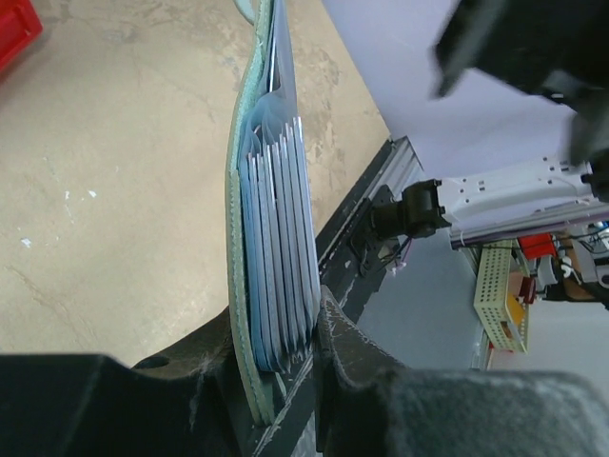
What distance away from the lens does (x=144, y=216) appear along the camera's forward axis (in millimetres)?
391

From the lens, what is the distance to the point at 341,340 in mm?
93

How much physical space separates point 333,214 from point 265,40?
20.85 inches

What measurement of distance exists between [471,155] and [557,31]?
72.2cm

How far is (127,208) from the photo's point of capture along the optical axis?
0.380 meters

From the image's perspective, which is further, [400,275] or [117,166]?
[400,275]

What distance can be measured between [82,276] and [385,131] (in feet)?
2.259

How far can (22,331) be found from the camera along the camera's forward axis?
298mm

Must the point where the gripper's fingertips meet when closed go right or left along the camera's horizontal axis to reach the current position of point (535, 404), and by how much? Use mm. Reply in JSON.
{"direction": "right", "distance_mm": 28}

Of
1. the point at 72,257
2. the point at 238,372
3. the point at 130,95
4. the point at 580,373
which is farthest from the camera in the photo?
the point at 580,373

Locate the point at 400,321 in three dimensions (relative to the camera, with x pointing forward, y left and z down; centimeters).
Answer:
(70.7, -17.4, 17.1)

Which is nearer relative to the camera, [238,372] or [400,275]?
[238,372]

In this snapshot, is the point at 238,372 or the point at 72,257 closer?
the point at 238,372

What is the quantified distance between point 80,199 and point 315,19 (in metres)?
0.581

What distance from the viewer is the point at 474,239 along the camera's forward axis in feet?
3.115

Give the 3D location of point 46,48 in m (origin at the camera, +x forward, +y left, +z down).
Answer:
(0.354, 0.254, -0.177)

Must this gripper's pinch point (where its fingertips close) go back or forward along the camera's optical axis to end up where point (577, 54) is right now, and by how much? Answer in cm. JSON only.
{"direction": "forward", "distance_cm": 3.7}

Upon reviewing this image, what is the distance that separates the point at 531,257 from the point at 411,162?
595mm

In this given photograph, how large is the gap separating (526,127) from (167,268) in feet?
2.462

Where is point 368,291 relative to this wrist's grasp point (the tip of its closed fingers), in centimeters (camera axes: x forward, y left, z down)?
(50.3, -11.3, 8.0)

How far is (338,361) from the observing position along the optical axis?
0.260ft

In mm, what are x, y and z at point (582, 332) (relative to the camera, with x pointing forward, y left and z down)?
(2688, -2011, 741)

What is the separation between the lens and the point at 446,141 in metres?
0.857

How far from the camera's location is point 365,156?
2.473ft

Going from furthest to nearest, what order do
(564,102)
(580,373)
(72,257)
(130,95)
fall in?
(580,373) > (130,95) > (72,257) > (564,102)

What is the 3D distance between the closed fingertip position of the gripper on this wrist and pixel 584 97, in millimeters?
180

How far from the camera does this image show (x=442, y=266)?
89.7 cm
